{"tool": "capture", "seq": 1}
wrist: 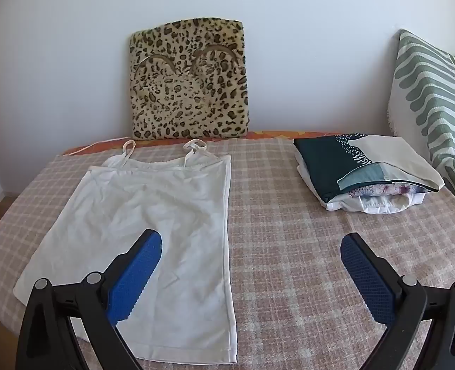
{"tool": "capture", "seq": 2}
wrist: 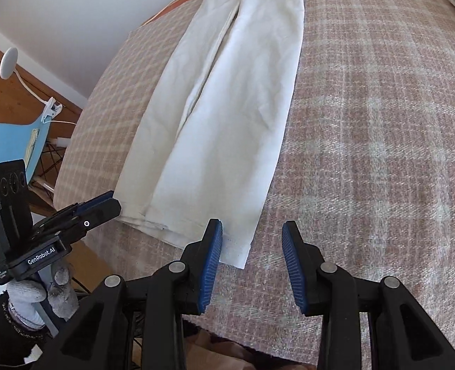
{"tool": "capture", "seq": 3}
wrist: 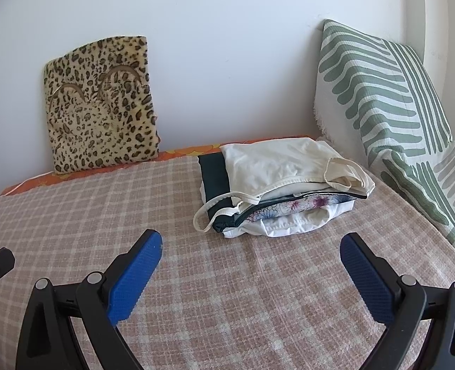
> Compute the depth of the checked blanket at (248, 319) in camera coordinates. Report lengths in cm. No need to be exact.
23cm
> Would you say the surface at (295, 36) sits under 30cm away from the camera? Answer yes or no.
no
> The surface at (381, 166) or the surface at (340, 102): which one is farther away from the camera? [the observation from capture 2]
the surface at (340, 102)
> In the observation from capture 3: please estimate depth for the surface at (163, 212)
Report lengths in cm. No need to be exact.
39cm
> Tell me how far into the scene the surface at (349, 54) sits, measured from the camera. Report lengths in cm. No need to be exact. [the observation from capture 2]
14cm
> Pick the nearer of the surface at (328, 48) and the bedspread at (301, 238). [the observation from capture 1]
the bedspread at (301, 238)
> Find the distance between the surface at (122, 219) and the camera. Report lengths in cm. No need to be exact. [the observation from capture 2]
21cm
